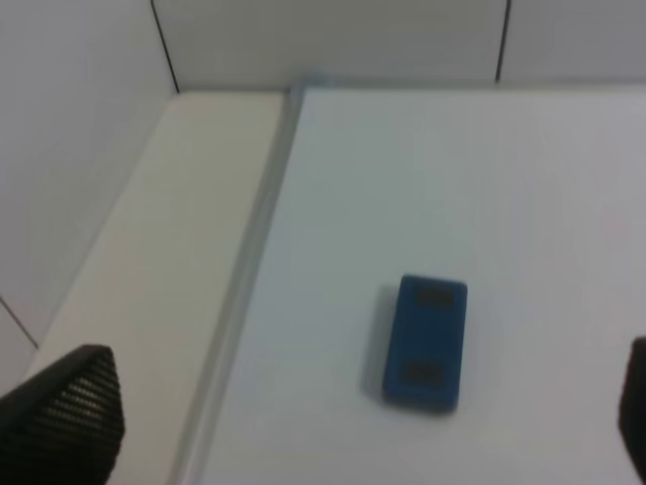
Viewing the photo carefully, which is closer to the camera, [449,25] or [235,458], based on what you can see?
[235,458]

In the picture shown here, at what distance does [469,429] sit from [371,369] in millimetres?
86

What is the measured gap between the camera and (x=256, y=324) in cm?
51.6

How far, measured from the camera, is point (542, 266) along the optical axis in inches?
21.35

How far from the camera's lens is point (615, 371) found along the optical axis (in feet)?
1.532

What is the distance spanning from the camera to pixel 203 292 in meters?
0.551

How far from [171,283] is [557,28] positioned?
0.479 metres

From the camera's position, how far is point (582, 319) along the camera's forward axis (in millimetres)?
501

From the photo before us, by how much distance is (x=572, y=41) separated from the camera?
0.665 metres

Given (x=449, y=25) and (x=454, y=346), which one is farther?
(x=449, y=25)

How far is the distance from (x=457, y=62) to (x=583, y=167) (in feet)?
0.606

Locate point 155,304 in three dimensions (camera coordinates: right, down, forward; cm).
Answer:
(-15.2, 5.1, 54.2)

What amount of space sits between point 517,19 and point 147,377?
1.686ft

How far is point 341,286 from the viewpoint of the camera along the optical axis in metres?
0.541

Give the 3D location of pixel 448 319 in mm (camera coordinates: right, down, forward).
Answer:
(96, 59, 490)

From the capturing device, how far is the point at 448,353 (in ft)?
1.544

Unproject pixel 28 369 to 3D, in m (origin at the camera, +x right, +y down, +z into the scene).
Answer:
(-0.250, 0.102, 0.515)

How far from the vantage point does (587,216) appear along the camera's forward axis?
58.3cm

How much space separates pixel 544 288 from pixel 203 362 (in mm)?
292

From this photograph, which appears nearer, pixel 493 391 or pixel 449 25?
pixel 493 391

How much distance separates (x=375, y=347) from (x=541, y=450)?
0.465ft
